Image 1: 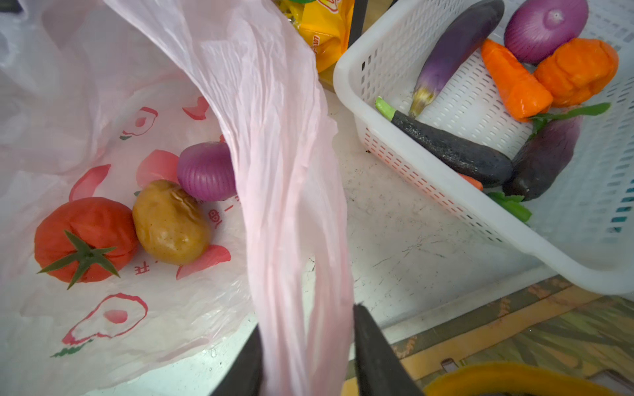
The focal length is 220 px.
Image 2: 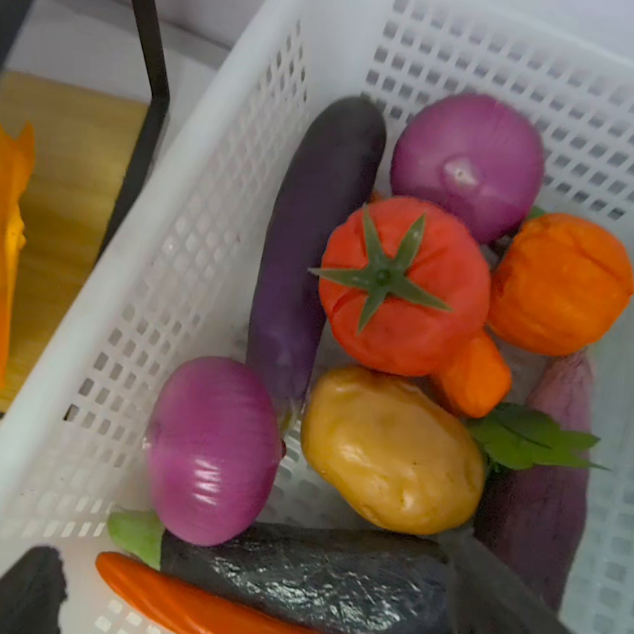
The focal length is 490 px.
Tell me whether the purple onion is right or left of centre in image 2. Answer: Left.
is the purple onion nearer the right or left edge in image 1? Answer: Left.
